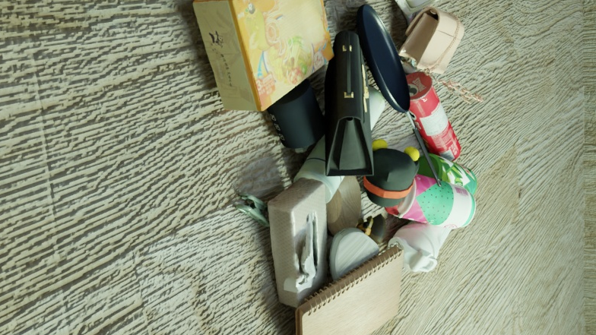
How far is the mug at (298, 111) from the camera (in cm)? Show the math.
Opposite edges: (286, 93), (312, 145)
Physical size across the line of sight ≈ 8.4 cm
Size in the image = √((312 − 286)² + (145 − 93)²) = 58 px
Focal length ≈ 700 px
Distance from the camera = focal length × physical size / size in the image = 700 × 8.4 / 58 = 101.4 cm
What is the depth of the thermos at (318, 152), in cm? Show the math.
Opposite edges: (376, 88), (317, 181)
Physical size across the line of sight ≈ 17.8 cm
Size in the image = √((376 − 317)² + (181 − 88)²) = 110 px
Distance from the camera = focal length × physical size / size in the image = 700 × 17.8 / 110 = 113.3 cm
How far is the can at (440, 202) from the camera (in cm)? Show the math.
Opposite edges: (394, 215), (475, 201)
Physical size across the line of sight ≈ 16.0 cm
Size in the image = √((475 − 394)² + (215 − 201)²) = 82 px
Distance from the camera = focal length × physical size / size in the image = 700 × 16.0 / 82 = 136.6 cm
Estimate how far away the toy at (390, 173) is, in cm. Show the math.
Opposite edges: (410, 147), (393, 215)
Physical size across the line of sight ≈ 12.8 cm
Size in the image = √((410 − 393)² + (215 − 147)²) = 70 px
Distance from the camera = focal length × physical size / size in the image = 700 × 12.8 / 70 = 128.0 cm
